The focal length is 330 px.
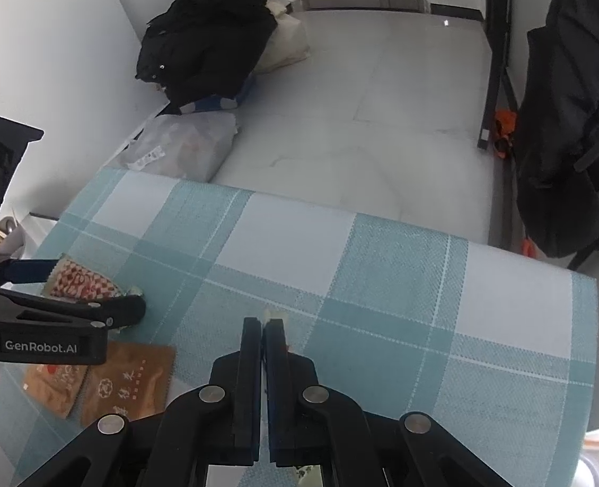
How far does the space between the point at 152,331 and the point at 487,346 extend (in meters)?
0.19

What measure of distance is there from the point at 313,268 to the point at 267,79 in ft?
4.19

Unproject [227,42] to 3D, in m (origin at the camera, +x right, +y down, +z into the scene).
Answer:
(-0.200, -0.602, 0.825)

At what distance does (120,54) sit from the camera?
0.86m

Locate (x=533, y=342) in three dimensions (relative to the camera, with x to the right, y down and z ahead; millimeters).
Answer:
(125, 51, 134)

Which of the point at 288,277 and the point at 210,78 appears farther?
the point at 210,78

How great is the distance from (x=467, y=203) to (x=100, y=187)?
0.75 m

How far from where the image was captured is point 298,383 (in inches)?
3.38

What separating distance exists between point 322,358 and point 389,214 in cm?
63.2

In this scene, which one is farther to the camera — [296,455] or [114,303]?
[114,303]

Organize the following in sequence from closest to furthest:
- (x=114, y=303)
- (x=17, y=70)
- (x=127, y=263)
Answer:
(x=114, y=303) < (x=127, y=263) < (x=17, y=70)

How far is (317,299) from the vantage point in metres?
0.17

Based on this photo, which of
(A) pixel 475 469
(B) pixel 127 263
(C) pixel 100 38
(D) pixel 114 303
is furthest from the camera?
(C) pixel 100 38

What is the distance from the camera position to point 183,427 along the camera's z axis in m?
0.06

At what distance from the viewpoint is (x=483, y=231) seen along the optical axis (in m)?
0.67

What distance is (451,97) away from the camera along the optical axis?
3.244ft

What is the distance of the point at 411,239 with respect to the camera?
7.28 inches

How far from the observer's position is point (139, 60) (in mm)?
854

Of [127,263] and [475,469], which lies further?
[127,263]

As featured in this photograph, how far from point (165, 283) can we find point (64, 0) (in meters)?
1.06

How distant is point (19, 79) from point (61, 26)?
218 mm

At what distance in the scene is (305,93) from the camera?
3.688 ft

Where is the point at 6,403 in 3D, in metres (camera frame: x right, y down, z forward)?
(-0.227, 0.129, 0.156)
